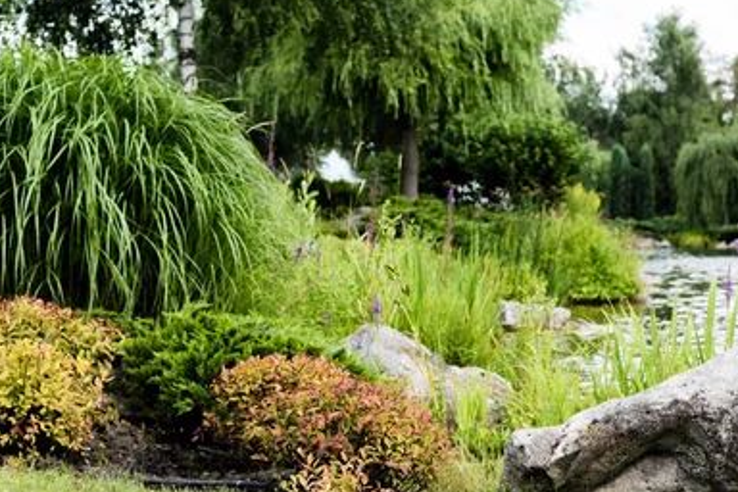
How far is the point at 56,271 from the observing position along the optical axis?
6189 mm

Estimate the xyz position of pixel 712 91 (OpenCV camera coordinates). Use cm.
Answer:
(1487, -671, 4554)

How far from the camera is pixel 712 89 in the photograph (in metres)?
47.0

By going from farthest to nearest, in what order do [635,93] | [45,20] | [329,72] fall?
[635,93], [329,72], [45,20]

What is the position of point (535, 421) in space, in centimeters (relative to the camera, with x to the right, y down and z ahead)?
(86, 91, 539)

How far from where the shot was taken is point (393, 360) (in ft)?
20.0

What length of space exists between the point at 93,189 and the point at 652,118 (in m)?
39.6

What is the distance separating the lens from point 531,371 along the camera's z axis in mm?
5660

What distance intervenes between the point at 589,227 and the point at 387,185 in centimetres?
694

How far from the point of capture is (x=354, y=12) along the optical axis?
513 inches

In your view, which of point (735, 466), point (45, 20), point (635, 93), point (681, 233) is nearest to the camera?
point (735, 466)

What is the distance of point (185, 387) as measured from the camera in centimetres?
514

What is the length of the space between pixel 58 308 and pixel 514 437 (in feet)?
10.2

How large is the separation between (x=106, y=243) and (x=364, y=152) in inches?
738

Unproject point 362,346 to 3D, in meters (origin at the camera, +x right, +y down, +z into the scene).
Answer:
(-0.04, 0.59, 6.21)

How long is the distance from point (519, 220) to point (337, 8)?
3.53m

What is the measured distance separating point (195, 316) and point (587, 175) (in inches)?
1235

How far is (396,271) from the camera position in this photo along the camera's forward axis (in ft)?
24.0

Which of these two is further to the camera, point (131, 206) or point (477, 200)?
point (477, 200)

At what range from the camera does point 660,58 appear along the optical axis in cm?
4180

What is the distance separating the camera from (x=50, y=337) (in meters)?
5.39

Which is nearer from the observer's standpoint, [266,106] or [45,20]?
[45,20]

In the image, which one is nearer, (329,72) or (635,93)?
(329,72)
